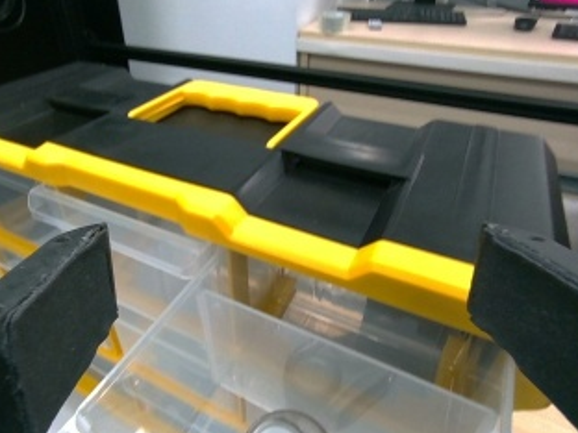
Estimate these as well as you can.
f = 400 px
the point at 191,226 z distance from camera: 178 mm
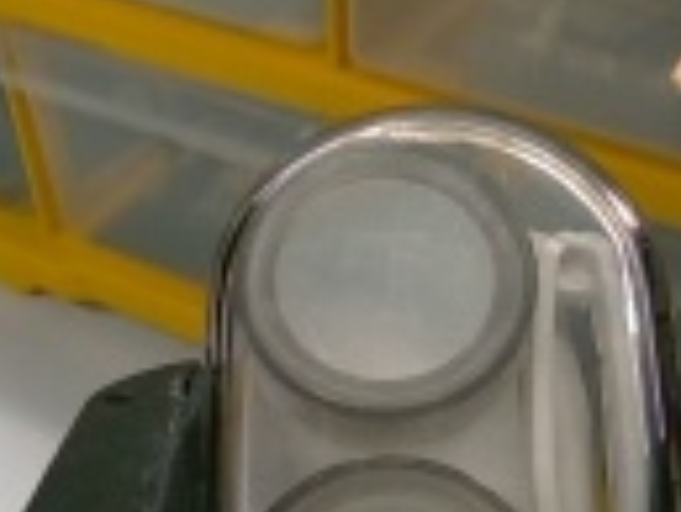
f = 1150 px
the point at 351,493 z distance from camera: 90 mm
